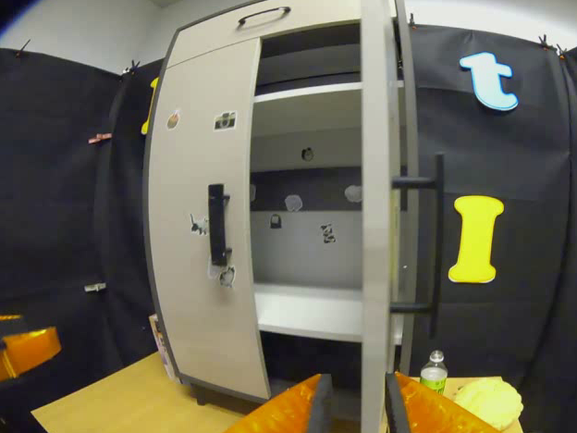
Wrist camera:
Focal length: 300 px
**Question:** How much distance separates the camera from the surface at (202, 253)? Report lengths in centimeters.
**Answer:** 51.0 centimeters

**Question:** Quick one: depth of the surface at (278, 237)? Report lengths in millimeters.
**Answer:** 771 millimeters

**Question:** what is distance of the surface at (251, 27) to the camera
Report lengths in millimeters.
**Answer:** 468 millimeters

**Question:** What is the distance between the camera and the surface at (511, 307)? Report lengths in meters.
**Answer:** 0.710 meters

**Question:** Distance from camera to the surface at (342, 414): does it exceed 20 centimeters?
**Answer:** yes

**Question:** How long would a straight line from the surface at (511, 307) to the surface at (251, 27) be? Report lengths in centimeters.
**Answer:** 112.5 centimeters

